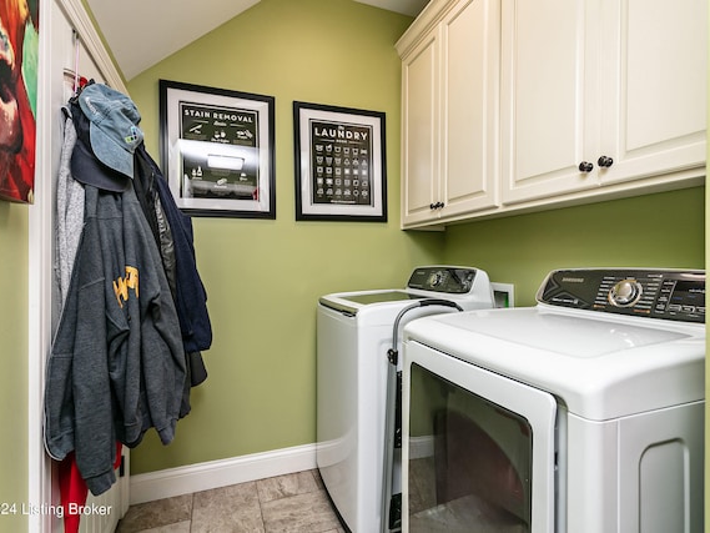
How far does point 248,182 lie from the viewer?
6.73 feet

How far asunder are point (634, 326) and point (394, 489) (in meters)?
1.10

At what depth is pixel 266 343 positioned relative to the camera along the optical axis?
2109mm

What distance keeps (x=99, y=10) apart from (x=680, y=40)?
6.01 ft

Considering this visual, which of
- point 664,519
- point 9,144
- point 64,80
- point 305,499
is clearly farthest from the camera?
point 305,499

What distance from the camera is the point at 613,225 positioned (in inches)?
52.4

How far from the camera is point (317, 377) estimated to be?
7.01ft

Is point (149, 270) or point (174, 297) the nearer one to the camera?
point (149, 270)

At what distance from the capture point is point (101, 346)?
1051 millimetres

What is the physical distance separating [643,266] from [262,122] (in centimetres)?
187

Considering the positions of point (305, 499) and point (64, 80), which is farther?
point (305, 499)

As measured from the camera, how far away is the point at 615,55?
1.01m

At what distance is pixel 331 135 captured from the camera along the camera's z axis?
2.18 m

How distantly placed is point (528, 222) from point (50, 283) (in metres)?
1.80

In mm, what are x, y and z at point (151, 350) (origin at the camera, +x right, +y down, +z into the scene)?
(-610, 251, 1149)

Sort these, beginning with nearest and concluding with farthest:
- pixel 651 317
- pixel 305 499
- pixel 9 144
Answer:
1. pixel 9 144
2. pixel 651 317
3. pixel 305 499

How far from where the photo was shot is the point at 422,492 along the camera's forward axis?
1.12 metres

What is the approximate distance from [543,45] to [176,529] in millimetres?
2452

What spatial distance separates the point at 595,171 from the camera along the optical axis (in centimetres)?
109

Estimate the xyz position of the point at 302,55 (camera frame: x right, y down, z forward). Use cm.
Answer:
(-30, -120, 214)

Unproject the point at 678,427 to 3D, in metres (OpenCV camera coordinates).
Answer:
(0.59, 0.29, 0.65)

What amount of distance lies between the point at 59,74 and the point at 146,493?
188 cm

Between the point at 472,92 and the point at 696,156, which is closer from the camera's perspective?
the point at 696,156
